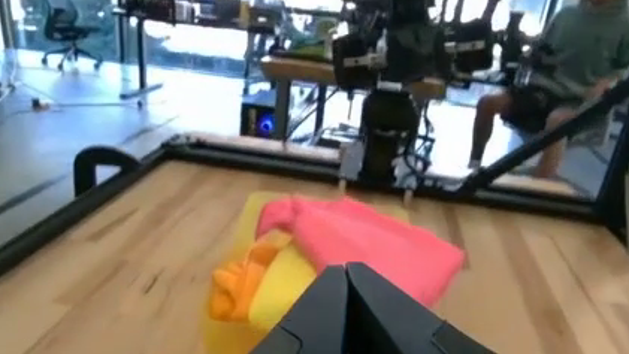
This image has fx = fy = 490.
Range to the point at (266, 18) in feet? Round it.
14 ft

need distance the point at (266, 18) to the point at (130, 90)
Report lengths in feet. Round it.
5 ft

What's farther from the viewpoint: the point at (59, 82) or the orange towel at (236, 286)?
The point at (59, 82)

